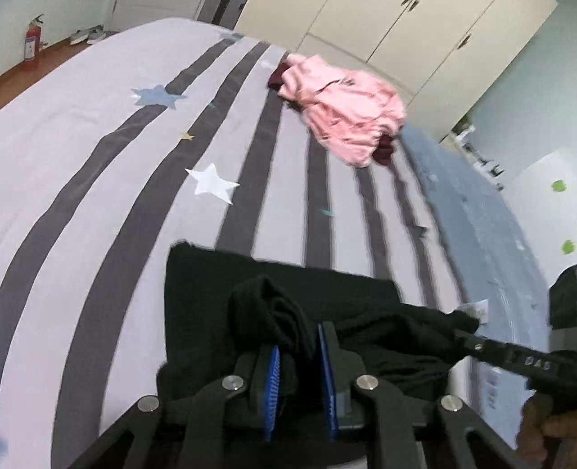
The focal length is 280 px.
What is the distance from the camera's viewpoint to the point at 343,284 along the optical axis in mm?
308

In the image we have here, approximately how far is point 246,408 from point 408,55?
70.70 inches

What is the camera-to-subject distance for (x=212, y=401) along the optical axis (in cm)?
6.3

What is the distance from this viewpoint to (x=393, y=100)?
67.3 centimetres

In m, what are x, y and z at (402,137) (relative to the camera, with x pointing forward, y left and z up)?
(0.795, -0.354, 0.312)

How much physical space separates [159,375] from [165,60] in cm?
61.7

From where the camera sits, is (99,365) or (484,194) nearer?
(99,365)

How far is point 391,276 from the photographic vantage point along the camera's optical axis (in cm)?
37.4

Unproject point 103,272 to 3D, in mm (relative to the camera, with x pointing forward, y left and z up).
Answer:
(212, 169, -30)

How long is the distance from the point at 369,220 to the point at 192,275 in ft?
0.955

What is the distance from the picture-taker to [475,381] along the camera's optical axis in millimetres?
326

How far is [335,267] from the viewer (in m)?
0.335

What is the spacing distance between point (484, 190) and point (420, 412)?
1327 mm

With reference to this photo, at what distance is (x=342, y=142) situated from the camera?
517 millimetres

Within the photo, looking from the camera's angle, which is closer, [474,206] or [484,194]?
[474,206]

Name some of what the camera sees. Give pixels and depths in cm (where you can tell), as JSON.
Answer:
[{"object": "striped bed", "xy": [82, 150], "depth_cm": 27.3}, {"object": "soft black shirt", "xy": [280, 285]}]

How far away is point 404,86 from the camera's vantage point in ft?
4.723

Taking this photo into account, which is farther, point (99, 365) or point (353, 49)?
point (353, 49)
